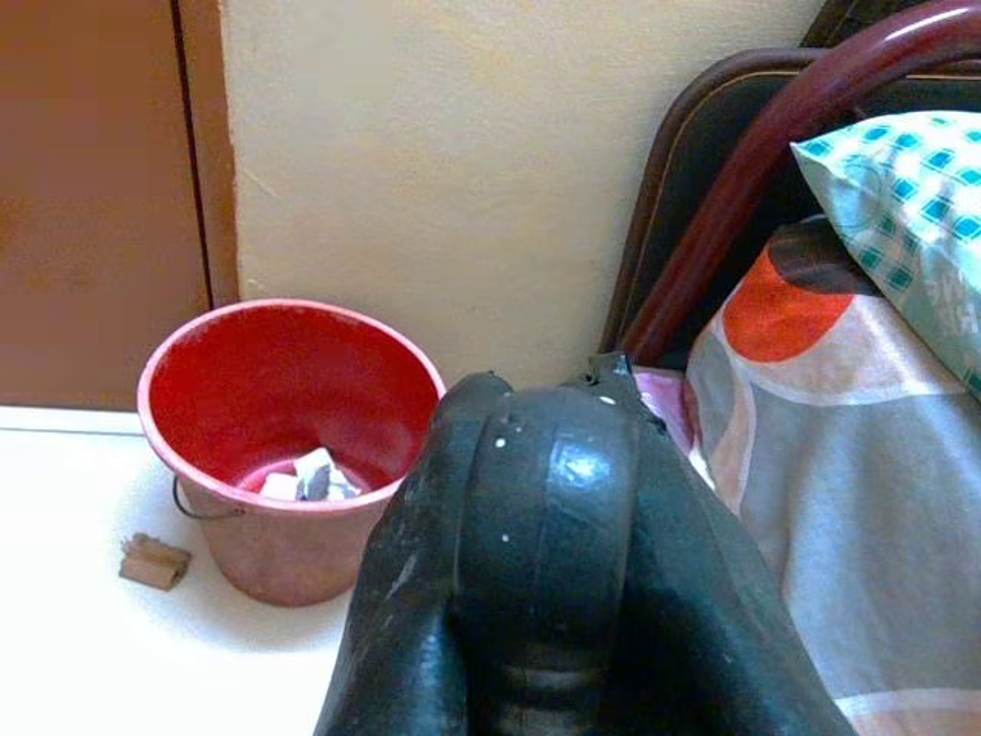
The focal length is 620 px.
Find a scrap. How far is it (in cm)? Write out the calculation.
Location: (155, 561)
Endpoints: (123, 552), (185, 573)
Apparent size = √((185 - 123)² + (573 - 552)²) = 65 px
Real size ≈ 7.6 cm
Depth = focal length × real size / apparent size = 620 × 7.6 / 65 = 72.5 cm
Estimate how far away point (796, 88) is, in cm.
50.2
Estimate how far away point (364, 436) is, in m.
0.79
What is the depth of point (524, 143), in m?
0.62
